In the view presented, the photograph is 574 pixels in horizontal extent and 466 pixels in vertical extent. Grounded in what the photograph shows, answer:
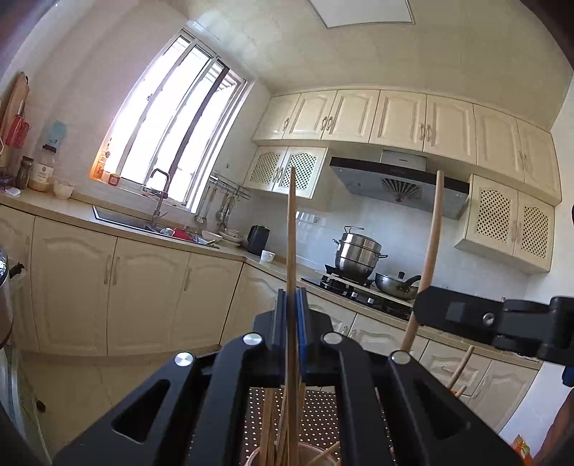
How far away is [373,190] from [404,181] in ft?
1.306

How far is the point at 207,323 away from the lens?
1.420m

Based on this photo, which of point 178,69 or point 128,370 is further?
point 178,69

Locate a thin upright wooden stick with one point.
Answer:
(292, 233)

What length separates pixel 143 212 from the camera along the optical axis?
140.6cm

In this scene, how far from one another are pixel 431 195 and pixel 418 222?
14.62 inches

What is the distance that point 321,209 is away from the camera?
1972 mm

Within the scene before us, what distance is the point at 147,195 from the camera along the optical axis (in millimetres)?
1426

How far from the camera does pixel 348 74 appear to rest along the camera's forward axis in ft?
5.019

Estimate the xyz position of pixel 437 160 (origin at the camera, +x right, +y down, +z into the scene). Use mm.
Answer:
(1048, -569, 1228)

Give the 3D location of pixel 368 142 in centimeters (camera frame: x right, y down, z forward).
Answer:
(60.7, -75.1, 148.6)

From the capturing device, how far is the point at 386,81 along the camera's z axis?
4.658 feet

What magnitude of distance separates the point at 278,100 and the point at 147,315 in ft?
7.846

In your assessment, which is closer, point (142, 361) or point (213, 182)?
point (142, 361)

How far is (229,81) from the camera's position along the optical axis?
5.866 ft

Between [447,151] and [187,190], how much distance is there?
83.03 inches

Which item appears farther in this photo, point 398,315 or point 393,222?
point 393,222

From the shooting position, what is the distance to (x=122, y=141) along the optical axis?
3.770 feet
